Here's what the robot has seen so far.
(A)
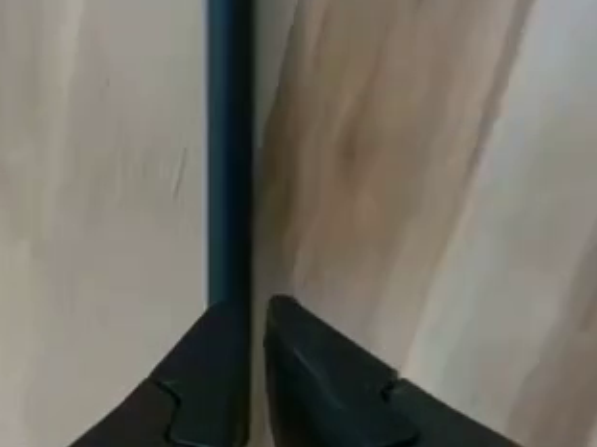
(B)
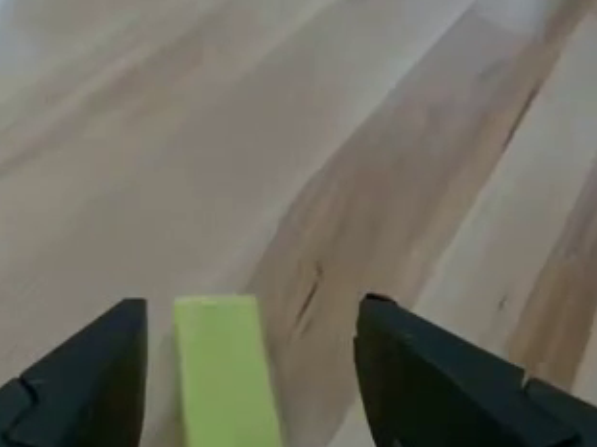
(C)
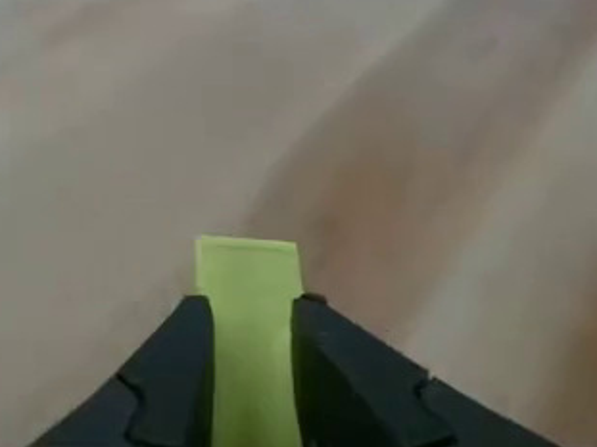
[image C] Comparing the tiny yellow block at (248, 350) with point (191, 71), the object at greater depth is point (191, 71).
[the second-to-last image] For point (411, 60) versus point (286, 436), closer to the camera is point (286, 436).
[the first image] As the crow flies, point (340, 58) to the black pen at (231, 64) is 2.2 cm.
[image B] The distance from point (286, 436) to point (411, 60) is 17.5 cm.
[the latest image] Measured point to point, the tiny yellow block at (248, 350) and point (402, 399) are 3.3 cm apart.
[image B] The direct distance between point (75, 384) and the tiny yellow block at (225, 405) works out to 7.4 cm.
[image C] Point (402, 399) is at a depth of 7.0 cm.
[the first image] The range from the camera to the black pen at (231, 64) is 12.3 cm.
